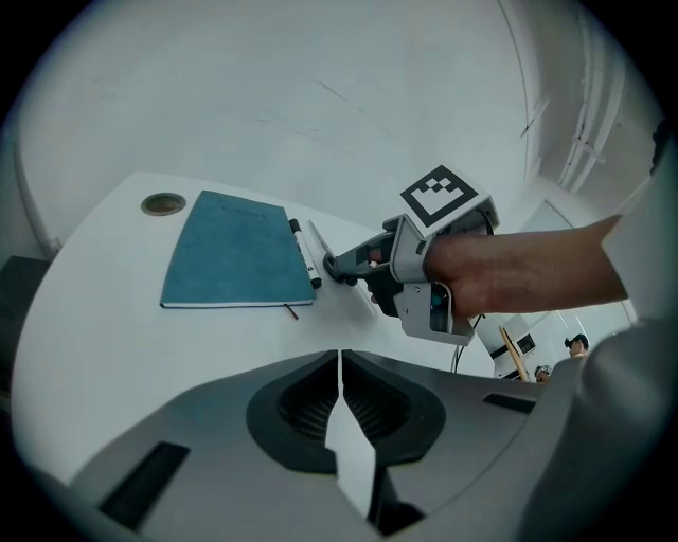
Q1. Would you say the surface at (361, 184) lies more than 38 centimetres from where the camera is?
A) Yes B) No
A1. A)

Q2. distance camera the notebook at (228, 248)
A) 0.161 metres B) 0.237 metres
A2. A)

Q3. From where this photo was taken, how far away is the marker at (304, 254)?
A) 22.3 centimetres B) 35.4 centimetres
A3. A)

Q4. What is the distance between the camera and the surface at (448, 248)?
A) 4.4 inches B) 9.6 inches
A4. A)

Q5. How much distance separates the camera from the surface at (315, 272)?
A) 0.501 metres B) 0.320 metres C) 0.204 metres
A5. C)

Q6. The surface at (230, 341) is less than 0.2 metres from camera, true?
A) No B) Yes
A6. B)

